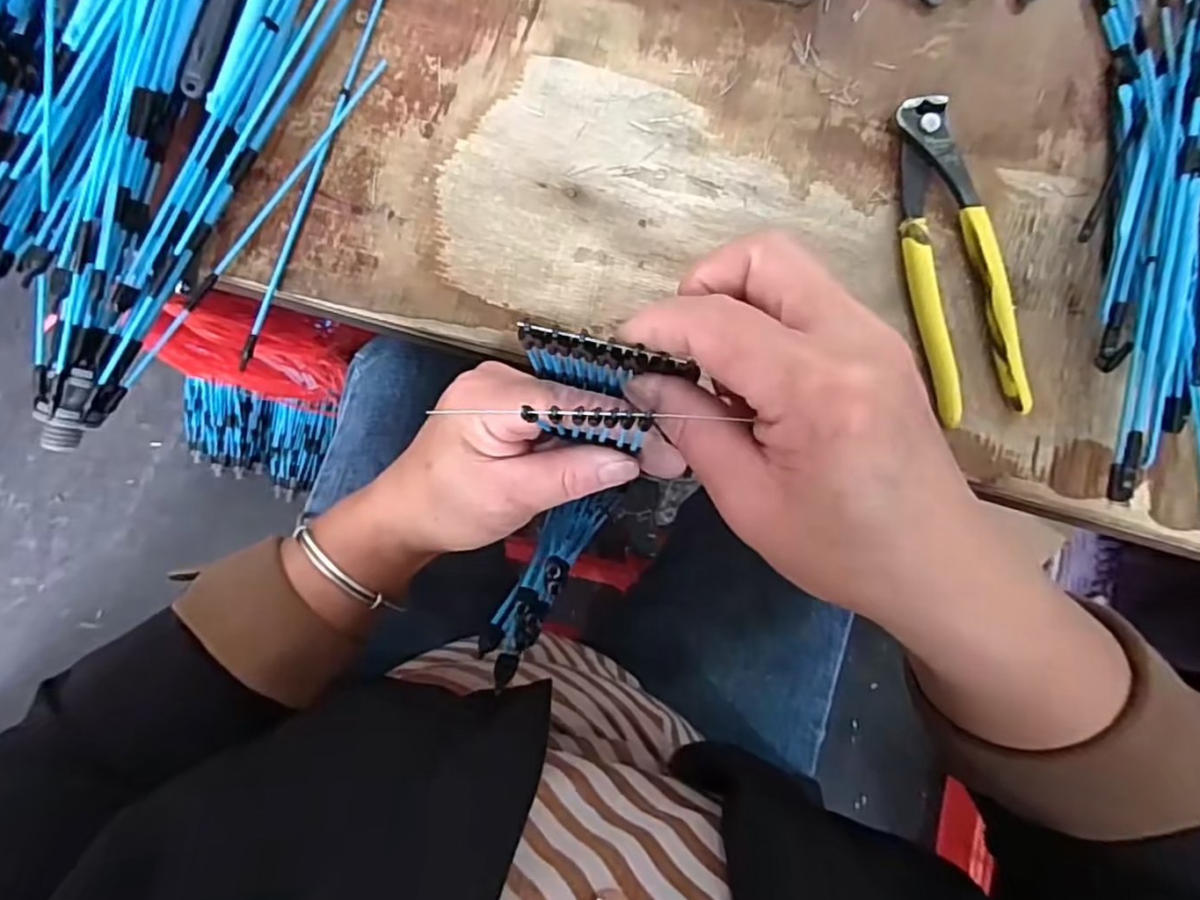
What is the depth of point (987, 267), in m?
0.324
